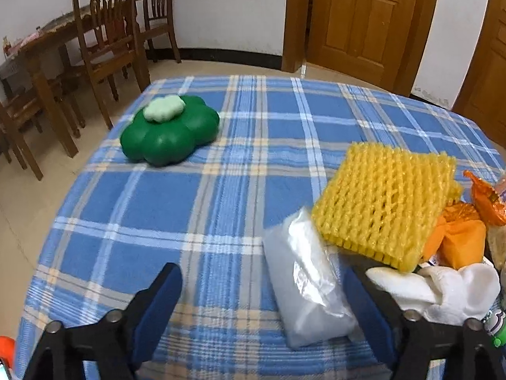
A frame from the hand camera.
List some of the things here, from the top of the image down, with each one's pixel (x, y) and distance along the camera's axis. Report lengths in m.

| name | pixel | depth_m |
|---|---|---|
| green flower-shaped object | [164, 143] | 0.180 |
| yellow mesh sponge | [383, 203] | 0.121 |
| orange cloth | [459, 234] | 0.109 |

